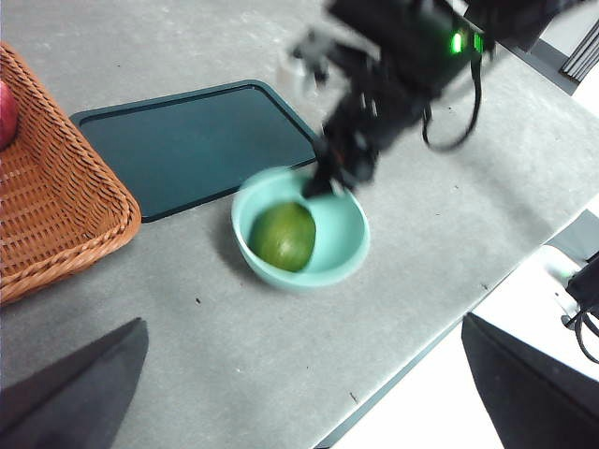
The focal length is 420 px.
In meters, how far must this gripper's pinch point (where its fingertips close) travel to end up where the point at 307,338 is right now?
0.278

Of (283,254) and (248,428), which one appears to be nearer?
(248,428)

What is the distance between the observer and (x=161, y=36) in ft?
2.072

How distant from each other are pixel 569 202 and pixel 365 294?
1.383ft

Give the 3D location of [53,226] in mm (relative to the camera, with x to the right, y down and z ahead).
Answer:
(-224, 2, 378)

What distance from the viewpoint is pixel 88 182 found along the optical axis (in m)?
0.368

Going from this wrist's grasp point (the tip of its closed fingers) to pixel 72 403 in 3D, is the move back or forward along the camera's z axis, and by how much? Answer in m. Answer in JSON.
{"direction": "back", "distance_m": 0.034}

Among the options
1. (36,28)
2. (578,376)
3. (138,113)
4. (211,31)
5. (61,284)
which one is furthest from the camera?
(211,31)

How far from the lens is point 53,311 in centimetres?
34.3

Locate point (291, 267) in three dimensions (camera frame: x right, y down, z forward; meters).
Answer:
(-0.014, 0.039, 0.392)

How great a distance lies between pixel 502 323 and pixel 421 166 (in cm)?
24.2

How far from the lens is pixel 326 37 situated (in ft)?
1.096

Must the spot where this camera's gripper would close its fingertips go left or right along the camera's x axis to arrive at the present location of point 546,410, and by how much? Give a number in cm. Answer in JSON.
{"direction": "right", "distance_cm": 4.7}

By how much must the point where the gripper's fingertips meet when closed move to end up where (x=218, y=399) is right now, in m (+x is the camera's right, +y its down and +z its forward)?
(-0.070, 0.108, 0.213)

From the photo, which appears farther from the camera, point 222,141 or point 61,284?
point 222,141

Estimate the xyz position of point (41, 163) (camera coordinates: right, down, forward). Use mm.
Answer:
(-250, -59, 404)

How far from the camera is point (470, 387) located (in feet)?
1.335

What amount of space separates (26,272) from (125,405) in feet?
0.758

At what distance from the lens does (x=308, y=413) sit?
0.350 meters

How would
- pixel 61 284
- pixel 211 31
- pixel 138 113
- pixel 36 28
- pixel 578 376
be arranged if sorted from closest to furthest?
pixel 578 376 < pixel 61 284 < pixel 138 113 < pixel 36 28 < pixel 211 31

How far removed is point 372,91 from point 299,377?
24.7cm

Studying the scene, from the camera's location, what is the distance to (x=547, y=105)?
861mm

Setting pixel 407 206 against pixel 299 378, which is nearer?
pixel 299 378

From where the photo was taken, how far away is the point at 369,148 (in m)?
0.366

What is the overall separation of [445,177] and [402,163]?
65 millimetres

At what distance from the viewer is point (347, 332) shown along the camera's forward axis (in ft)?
1.336

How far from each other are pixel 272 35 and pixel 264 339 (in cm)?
55.2
